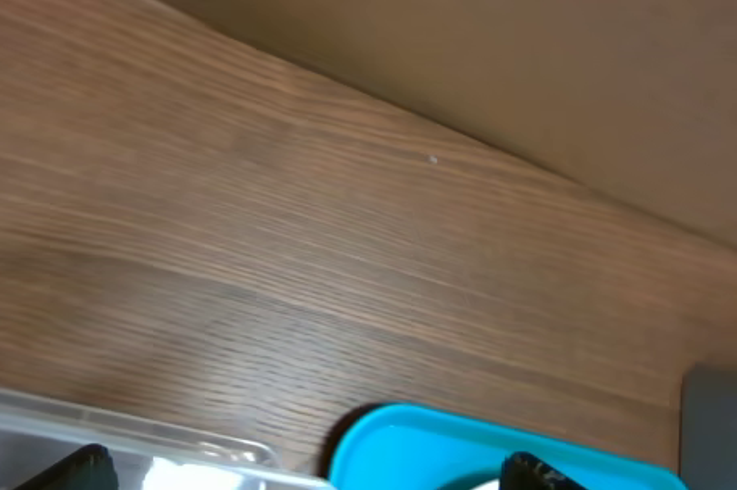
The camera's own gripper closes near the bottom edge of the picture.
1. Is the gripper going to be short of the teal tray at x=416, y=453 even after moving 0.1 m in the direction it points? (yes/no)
Yes.
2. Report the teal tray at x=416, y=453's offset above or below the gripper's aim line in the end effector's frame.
Down by 0.178 m.
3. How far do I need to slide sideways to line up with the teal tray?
Right by 0.071 m.
